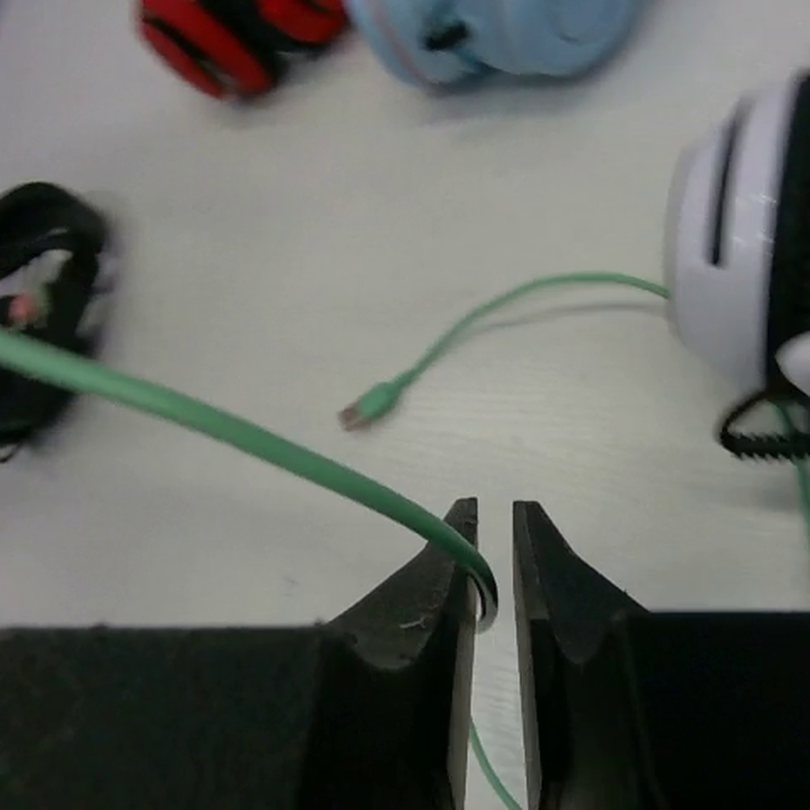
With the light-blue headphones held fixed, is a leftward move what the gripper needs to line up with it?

Yep

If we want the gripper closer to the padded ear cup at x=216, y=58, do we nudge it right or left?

left

